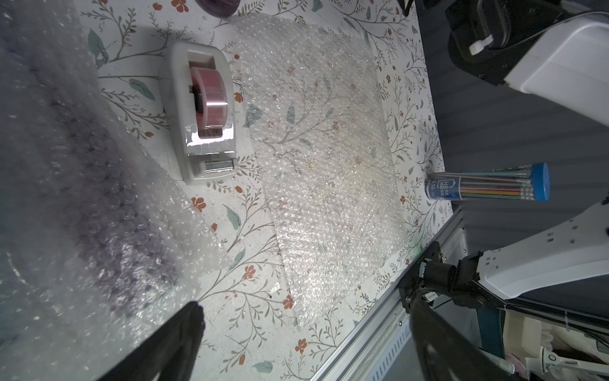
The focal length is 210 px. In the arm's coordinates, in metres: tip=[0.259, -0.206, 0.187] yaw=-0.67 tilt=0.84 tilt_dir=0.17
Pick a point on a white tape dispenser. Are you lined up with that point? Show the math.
White tape dispenser: pixel (195, 83)
Spot straight below the gripper: (220, 262)
Offset right in the picture: about -0.031 m
Offset up in the picture: about 0.145 m
Picture right, in the arm's axes = (cos(yaw), sin(yaw)) = (cos(-0.67), sin(-0.67)) = (0.784, -0.621)
Picture up, in the arm's axes = (-sin(yaw), cos(yaw)) = (0.621, 0.784)
Move = offset right * picture right + offset up * picture up = -0.031 * (0.784, -0.621) + 0.145 * (0.621, 0.784) = (0.066, 0.133) m
Target = tip + move = (0.259, -0.206) + (0.066, 0.133) = (0.325, -0.073) m
Length of the move = sqrt(0.066^2 + 0.133^2) = 0.148 m
Lined up (within 0.02 m)? 0.148 >= 0.02, so no
